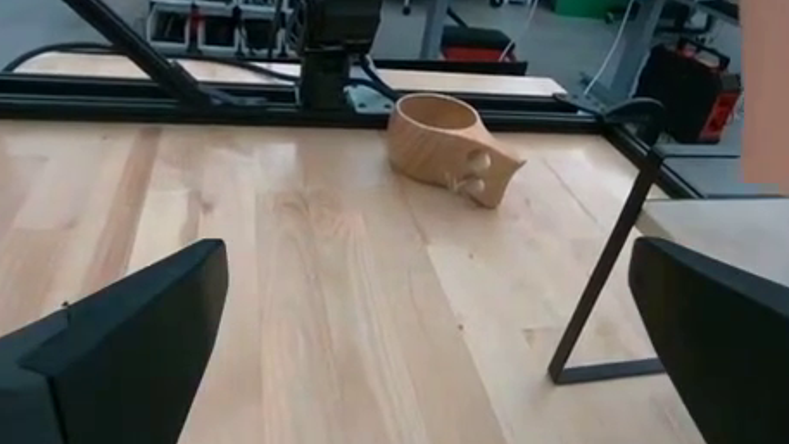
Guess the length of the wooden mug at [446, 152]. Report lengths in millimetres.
131 millimeters
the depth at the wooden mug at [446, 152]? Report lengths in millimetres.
533 millimeters
